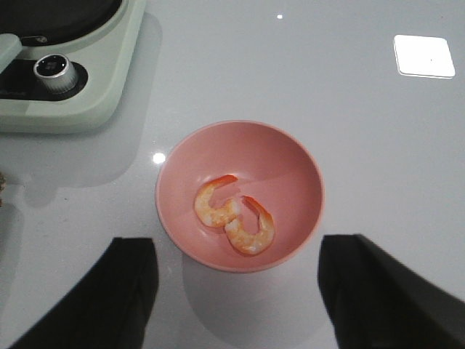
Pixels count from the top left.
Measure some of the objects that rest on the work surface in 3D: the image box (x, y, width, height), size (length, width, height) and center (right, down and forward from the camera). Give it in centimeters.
1. pink plate: [155, 121, 169, 151]; [13.0, 12.9, 5.7]; [0.7, 2.3, 31.6] cm

